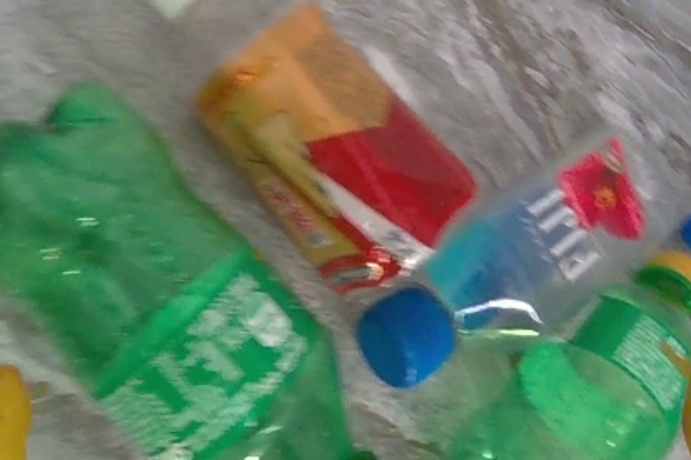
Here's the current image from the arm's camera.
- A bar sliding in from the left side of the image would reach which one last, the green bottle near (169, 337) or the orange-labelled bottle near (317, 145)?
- the orange-labelled bottle
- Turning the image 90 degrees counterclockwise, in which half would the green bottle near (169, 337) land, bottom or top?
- bottom
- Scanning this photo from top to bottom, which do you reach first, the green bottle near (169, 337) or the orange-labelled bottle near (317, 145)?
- the orange-labelled bottle
